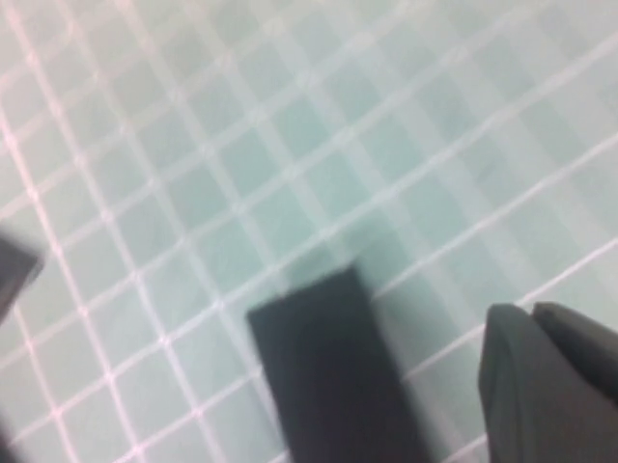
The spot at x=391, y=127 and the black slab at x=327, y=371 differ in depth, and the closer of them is the black slab at x=327, y=371.
